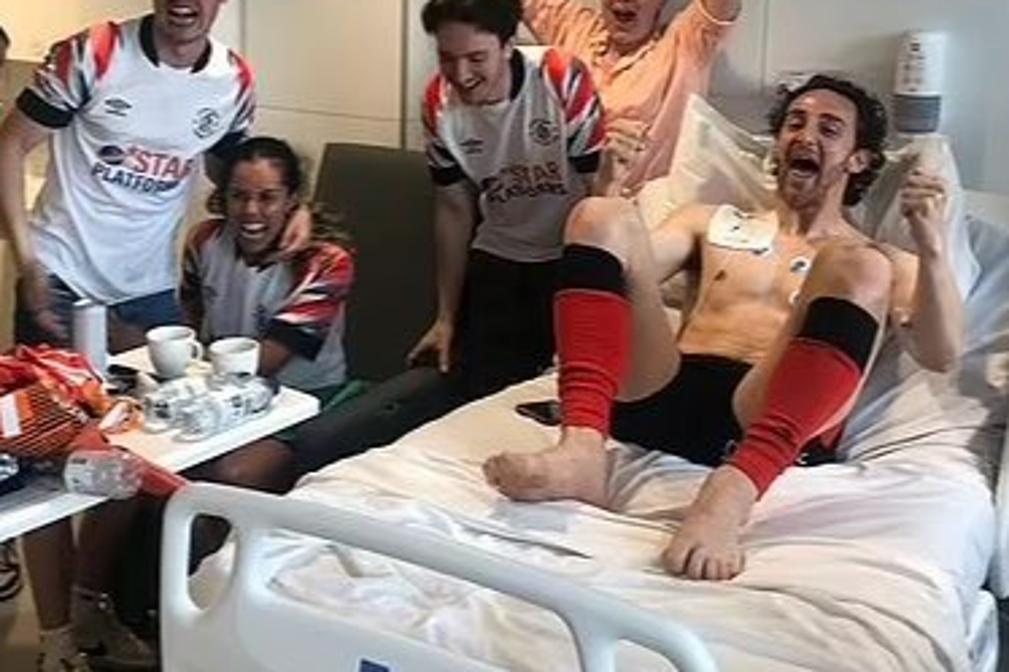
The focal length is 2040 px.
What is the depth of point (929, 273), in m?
3.83
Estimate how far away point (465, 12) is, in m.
3.86
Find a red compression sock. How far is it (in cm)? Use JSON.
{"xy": [808, 387], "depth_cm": 367.2}
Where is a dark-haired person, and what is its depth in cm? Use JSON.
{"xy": [740, 325], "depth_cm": 393.9}
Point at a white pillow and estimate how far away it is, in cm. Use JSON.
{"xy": [754, 184], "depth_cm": 384.3}
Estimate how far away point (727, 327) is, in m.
3.95
